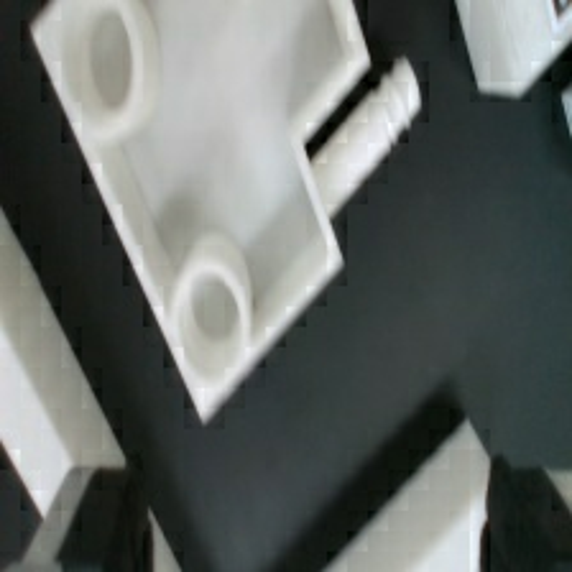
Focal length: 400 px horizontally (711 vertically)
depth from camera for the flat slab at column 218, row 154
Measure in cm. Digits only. 17.9
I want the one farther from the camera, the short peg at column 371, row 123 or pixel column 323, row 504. pixel column 323, row 504
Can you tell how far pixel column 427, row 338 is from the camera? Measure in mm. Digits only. 201
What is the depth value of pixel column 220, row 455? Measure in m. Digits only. 0.205
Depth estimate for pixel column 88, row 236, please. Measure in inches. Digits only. 7.3
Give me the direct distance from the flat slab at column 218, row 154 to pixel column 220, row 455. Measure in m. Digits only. 0.086
